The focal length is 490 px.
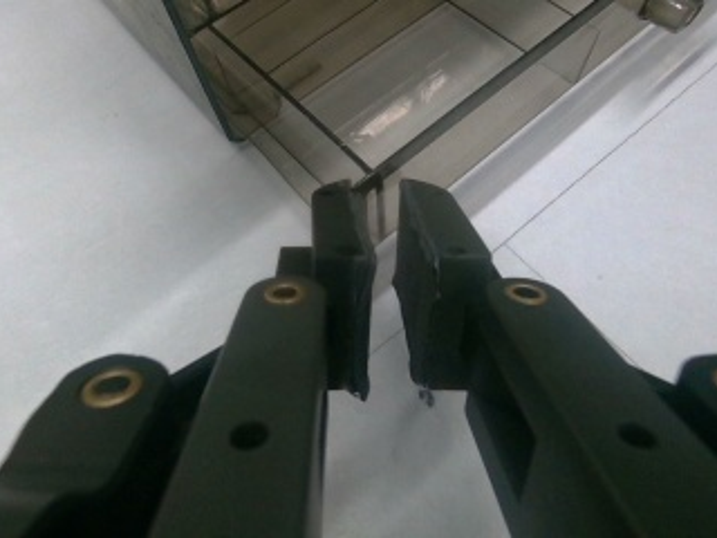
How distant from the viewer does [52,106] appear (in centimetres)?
14.8

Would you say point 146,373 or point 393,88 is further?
point 393,88

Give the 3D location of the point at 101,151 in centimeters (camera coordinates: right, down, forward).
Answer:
(-7.6, -3.5, 14.0)

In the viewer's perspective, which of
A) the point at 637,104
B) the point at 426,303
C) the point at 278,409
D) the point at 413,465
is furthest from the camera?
the point at 637,104

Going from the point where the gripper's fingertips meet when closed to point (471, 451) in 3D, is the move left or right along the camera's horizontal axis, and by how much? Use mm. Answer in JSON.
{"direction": "right", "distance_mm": 22}

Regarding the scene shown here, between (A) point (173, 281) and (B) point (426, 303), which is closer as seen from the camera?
(B) point (426, 303)

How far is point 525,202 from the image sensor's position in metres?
0.13

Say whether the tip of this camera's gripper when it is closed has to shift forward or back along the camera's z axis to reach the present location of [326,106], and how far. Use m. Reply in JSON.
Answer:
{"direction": "forward", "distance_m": 0.035}

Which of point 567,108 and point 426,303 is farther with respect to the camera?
point 567,108

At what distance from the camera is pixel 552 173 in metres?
0.13

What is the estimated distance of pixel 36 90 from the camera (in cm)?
15.1

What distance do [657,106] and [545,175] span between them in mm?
40

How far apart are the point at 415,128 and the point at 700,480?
0.362 ft

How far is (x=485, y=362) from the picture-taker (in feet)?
0.25

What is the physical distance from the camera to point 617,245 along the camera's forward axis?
0.397 feet

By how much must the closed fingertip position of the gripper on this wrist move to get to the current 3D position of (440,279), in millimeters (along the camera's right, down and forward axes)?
(11, 6, -31)

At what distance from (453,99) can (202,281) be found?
8.7 cm

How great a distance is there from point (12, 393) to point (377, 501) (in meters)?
0.09

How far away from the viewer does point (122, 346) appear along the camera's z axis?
11.6cm

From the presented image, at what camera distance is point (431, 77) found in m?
0.14

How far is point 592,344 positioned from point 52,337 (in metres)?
0.12

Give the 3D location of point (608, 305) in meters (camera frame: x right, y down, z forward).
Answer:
(0.058, 0.009, 0.115)

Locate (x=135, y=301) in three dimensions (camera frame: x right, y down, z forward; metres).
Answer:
(-0.056, 0.008, 0.121)

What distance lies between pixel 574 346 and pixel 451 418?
49mm

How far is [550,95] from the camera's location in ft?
0.44

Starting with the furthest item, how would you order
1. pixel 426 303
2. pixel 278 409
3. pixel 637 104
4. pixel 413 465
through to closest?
pixel 637 104 > pixel 413 465 > pixel 426 303 > pixel 278 409

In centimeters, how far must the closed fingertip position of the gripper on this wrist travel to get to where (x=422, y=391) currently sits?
3.4
